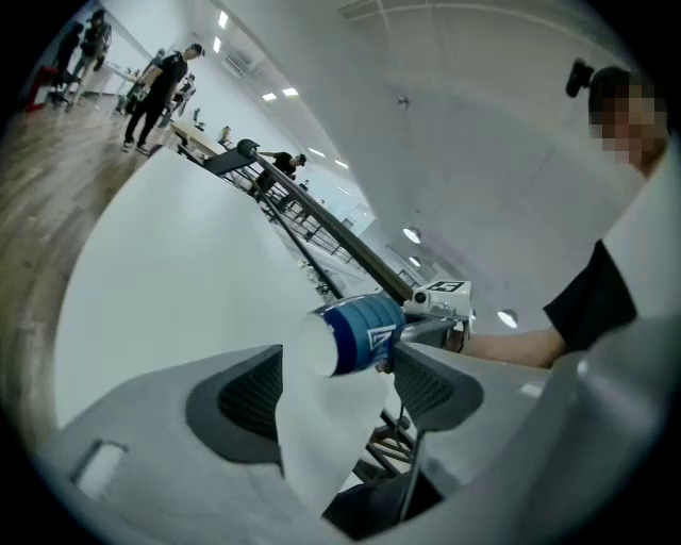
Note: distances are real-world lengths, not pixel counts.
The distance from point <393, 125> to point <411, 196> is one hundred eighty-nine centimetres.
The distance from point <379, 179> to point <405, 159> is ninety-eight centimetres.
The distance from point <432, 337> to point <417, 214> is four hundred ninety-two centimetres.
From the viewpoint of this photo, point <405, 159> is two hundred seventy-six centimetres away.
The camera sees point <419, 382> at a depth of six centimetres.
